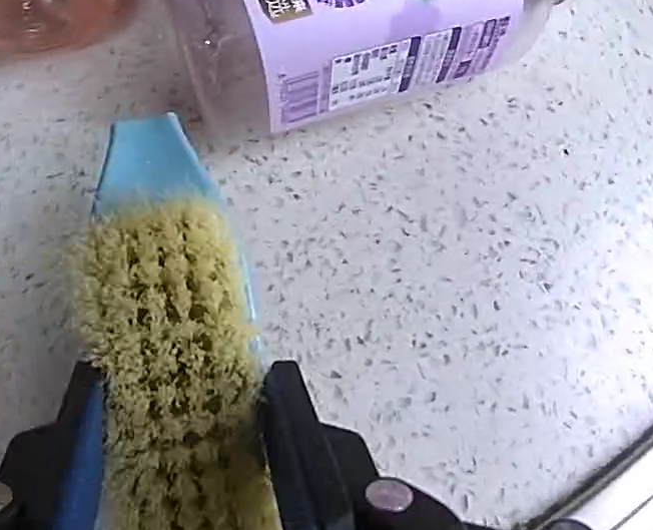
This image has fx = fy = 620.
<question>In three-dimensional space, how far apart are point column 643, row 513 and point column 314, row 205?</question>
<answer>15 centimetres</answer>
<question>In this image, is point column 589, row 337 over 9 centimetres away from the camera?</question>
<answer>yes</answer>
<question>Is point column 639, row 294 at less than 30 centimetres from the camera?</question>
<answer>yes</answer>
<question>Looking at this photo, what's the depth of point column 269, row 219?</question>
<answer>19 centimetres</answer>
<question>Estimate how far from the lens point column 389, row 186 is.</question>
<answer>19 centimetres</answer>
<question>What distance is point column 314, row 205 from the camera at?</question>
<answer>19 centimetres</answer>
